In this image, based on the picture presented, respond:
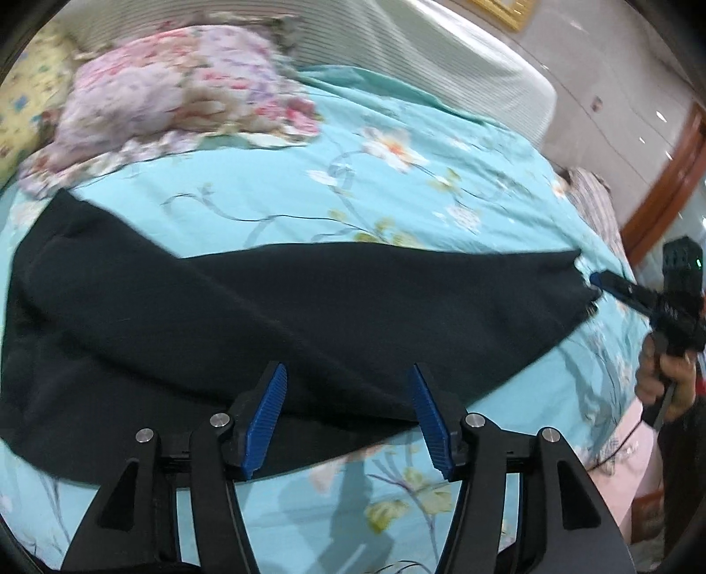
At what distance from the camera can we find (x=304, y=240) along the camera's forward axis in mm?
235

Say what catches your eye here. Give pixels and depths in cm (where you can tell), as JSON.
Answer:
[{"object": "pink floral pillow", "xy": [177, 88]}, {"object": "teal floral bedspread", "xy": [397, 199], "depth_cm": 31.2}, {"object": "plaid cloth", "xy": [596, 199]}]

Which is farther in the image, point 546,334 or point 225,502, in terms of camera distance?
point 546,334

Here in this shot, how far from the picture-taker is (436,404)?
8.4cm

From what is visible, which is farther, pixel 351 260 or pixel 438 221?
pixel 438 221

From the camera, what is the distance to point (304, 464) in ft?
0.452

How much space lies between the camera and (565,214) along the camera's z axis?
1.519 feet

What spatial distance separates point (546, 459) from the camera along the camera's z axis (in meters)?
0.051

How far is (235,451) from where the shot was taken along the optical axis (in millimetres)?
65

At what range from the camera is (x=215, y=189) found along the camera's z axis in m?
0.239

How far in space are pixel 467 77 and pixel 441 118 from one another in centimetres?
17.0

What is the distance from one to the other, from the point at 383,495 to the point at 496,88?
87.8cm

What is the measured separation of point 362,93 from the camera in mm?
404

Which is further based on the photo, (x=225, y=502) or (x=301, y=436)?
(x=301, y=436)

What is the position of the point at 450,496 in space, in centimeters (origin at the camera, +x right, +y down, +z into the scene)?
(7.2, 14.1, 14.1)

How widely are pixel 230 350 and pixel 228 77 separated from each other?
357 millimetres

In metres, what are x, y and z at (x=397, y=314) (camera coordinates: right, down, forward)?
(0.039, 0.015, 0.211)

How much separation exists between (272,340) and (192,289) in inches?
2.38
